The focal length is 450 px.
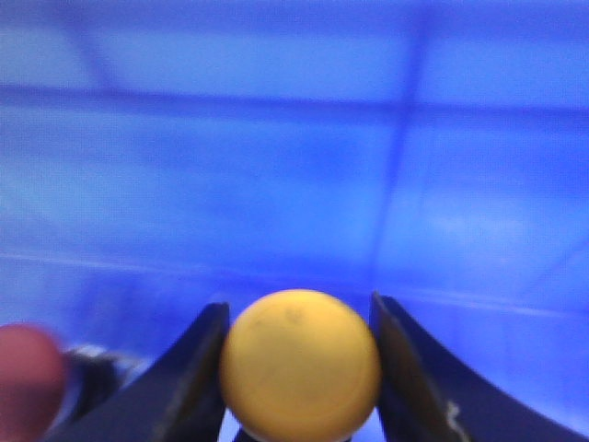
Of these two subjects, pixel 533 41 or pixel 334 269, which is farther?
pixel 334 269

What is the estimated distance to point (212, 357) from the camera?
9.3 centimetres

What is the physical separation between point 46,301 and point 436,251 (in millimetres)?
184

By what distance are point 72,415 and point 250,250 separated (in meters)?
0.09

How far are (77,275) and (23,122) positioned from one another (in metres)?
0.12

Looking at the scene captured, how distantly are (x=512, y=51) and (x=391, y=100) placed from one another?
0.03 metres

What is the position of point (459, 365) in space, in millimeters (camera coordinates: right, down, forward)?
(30, 28, 82)

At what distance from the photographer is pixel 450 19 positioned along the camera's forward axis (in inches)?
3.31

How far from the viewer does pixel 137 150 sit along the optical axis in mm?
134

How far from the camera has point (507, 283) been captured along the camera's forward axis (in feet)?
0.60

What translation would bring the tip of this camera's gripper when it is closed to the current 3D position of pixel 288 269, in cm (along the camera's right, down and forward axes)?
(-0.4, -0.5, 8.8)

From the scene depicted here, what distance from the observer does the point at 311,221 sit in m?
0.16

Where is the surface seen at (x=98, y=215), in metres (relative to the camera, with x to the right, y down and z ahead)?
(-0.077, 0.002, 0.183)

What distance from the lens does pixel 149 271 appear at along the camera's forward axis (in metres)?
0.23

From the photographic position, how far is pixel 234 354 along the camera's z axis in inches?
3.82

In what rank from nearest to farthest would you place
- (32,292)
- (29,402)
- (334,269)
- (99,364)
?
(29,402), (99,364), (334,269), (32,292)

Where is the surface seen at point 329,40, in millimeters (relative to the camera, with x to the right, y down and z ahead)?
(7, -34, 91)

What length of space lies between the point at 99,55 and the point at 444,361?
0.10 meters

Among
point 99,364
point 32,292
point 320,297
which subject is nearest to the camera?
point 320,297

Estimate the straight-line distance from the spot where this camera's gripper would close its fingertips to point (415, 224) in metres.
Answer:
0.06

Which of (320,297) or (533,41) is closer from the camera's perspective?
(533,41)

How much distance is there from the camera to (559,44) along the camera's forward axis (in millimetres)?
86

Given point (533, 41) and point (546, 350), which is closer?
point (533, 41)

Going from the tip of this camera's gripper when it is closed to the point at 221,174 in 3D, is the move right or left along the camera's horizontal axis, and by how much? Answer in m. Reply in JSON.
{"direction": "left", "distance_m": 0.025}

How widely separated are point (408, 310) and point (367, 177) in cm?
10.2

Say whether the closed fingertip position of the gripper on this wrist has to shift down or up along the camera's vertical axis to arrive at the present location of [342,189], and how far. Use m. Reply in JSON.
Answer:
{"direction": "up", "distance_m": 0.038}

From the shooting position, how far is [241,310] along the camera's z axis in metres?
0.21
